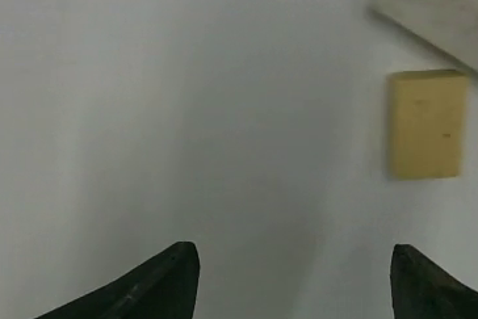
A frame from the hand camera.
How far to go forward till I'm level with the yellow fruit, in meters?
No yellow fruit in this image.
